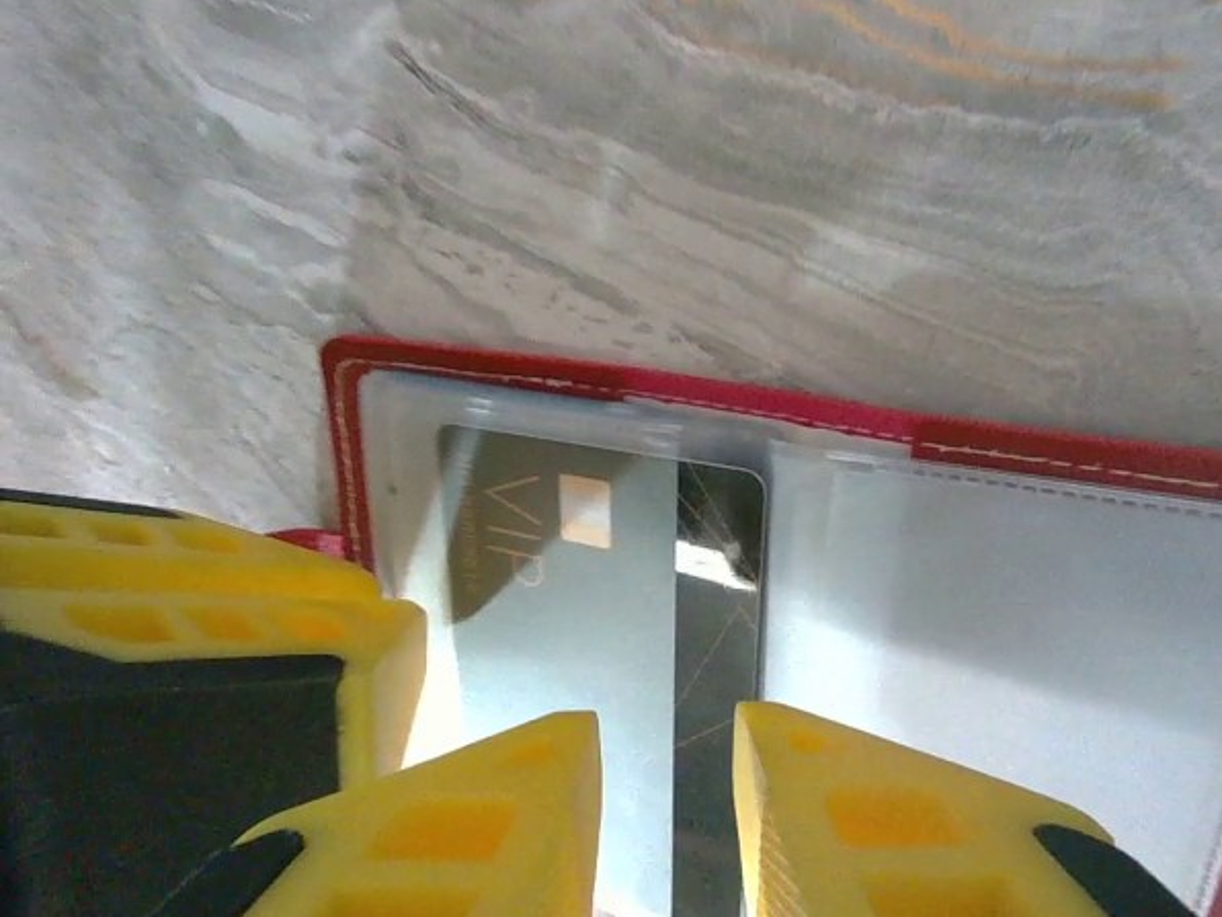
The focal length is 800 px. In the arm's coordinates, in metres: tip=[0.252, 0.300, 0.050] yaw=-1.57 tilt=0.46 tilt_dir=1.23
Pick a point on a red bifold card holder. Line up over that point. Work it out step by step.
Red bifold card holder: at (1063, 614)
Spot straight below the gripper: (746, 634)
Error right in the picture ≈ 0.041 m
Error up in the picture ≈ 0.010 m
Picture right, in the arm's axes = (cos(yaw), sin(yaw)) = (cos(-1.57), sin(-1.57)) = (0.001, -1.000)
Picture up, in the arm's axes = (-sin(yaw), cos(yaw)) = (1.000, 0.001)
Move = error right × picture right + error up × picture up = 0.041 × (0.001, -1.000) + 0.010 × (1.000, 0.001) = (0.010, -0.041) m
Goal = tip + move = (0.252, 0.300) + (0.010, -0.041) = (0.262, 0.259) m
Distance to move = √(0.010² + (-0.041)²) = 0.042 m
Lined up already (within 0.02 m)? 0.042 ≥ 0.02, so no
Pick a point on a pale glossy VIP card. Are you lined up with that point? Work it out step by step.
Pale glossy VIP card: at (603, 565)
Spot straight below the gripper: (746, 634)
Error right in the picture ≈ -0.024 m
Error up in the picture ≈ 0.007 m
Picture right, in the arm's axes = (cos(yaw), sin(yaw)) = (cos(-1.57), sin(-1.57)) = (0.001, -1.000)
Picture up, in the arm's axes = (-sin(yaw), cos(yaw)) = (1.000, 0.001)
Move = error right × picture right + error up × picture up = -0.024 × (0.001, -1.000) + 0.007 × (1.000, 0.001) = (0.007, 0.024) m
Goal = tip + move = (0.252, 0.300) + (0.007, 0.024) = (0.259, 0.324) m
Distance to move = √(0.007² + 0.024²) = 0.025 m
Lined up (within 0.02 m)? 0.025 ≥ 0.02, so no
